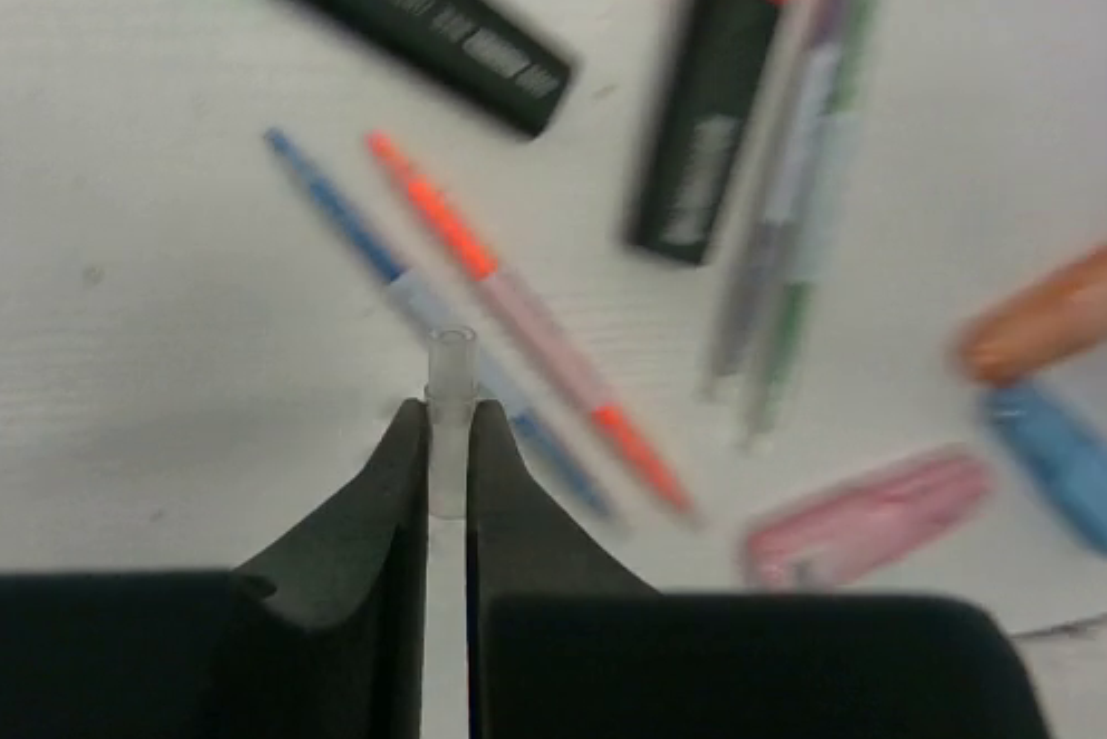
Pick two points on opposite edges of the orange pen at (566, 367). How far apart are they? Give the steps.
Real span: about 13.8 cm
Opposite edges: (374, 135), (688, 513)
Span in the image = sqrt((688 - 374)^2 + (513 - 135)^2) = 491 px
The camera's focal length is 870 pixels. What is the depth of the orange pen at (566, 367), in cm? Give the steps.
Depth = focal length * real span / span in the image = 870 * 13.8 / 491 = 24.5 cm
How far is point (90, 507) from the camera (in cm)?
21.0
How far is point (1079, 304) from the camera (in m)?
0.27
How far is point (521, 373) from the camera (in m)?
0.23
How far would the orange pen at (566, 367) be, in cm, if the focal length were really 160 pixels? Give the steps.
Depth = focal length * real span / span in the image = 160 * 13.8 / 491 = 4.5 cm
